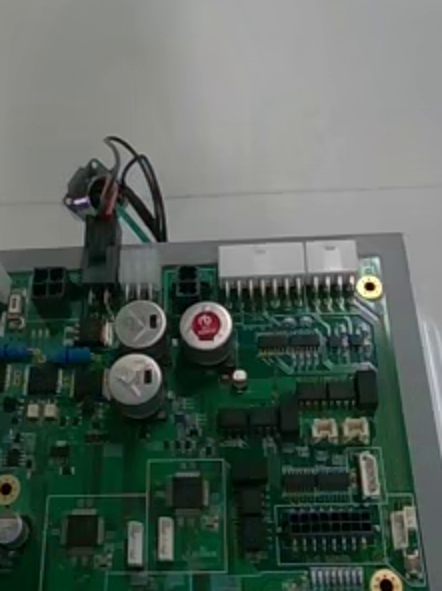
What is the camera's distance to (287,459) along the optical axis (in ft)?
0.869

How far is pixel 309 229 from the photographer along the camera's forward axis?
0.472 meters

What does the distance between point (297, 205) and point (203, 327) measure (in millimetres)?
227

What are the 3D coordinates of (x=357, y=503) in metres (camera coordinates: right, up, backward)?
(0.043, -0.065, -0.259)

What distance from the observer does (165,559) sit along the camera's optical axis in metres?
0.251

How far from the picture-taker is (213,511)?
0.852 ft

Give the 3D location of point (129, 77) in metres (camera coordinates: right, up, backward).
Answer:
(-0.065, 0.154, -0.541)

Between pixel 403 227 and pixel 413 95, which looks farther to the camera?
pixel 413 95

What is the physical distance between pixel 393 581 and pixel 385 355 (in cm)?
7.3

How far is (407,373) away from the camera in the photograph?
277 millimetres

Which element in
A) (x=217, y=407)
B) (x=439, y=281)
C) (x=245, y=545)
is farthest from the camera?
(x=439, y=281)

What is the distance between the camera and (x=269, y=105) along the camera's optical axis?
20.52 inches

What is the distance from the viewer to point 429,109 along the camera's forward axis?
1.682ft

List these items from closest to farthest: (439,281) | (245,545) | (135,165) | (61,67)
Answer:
(245,545) → (439,281) → (135,165) → (61,67)

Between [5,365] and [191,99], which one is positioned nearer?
[5,365]

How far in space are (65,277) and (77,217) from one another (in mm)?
162

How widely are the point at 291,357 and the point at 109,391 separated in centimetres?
6.5

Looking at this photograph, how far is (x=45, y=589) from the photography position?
251mm

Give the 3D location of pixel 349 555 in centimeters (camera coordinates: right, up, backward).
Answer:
(3.9, -7.9, -25.1)

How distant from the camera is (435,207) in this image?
47.4 centimetres

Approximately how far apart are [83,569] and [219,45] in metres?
0.401

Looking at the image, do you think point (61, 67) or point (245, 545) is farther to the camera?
point (61, 67)

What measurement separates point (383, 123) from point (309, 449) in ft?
0.987
